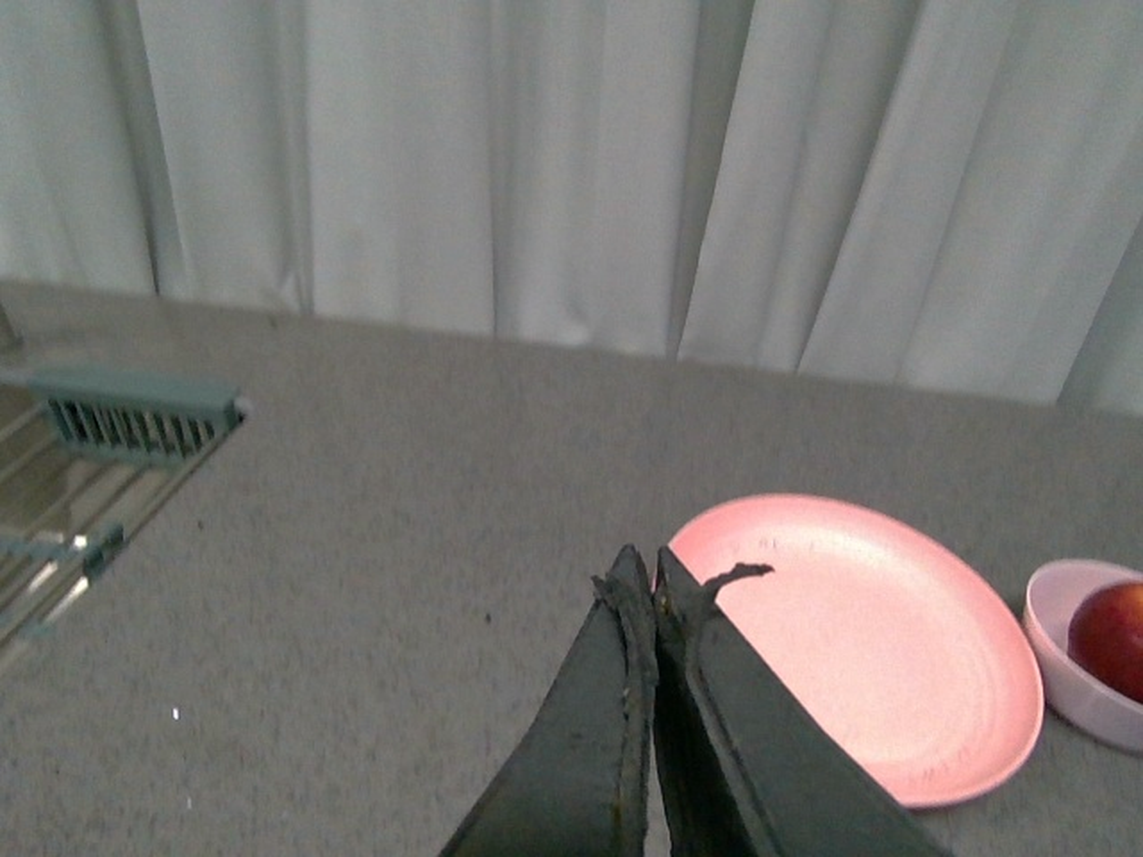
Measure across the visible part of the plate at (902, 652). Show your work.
True span ≈ 22.4 cm
Edges: (767, 495), (1008, 776)
Span in the image = √((1008 − 767)² + (776 − 495)²) = 370 px
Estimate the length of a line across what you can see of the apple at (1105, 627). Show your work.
True span ≈ 5.4 cm
Edges: (1105, 588), (1105, 682)
Span in the image = 682 − 588 = 94 px
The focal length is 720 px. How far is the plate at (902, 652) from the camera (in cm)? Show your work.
Distance = focal length × true span / span in the image = 720 × 22.4 / 370 = 43.6 cm
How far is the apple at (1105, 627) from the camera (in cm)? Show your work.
Distance = focal length × true span / span in the image = 720 × 5.4 / 94 = 41.4 cm
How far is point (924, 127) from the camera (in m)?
0.59
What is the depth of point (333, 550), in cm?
50.2
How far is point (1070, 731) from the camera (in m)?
0.41
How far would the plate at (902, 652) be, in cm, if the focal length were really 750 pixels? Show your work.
Distance = focal length × true span / span in the image = 750 × 22.4 / 370 = 45.4 cm
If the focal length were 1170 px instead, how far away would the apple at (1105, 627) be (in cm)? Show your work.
Distance = focal length × true span / span in the image = 1170 × 5.4 / 94 = 67.2 cm
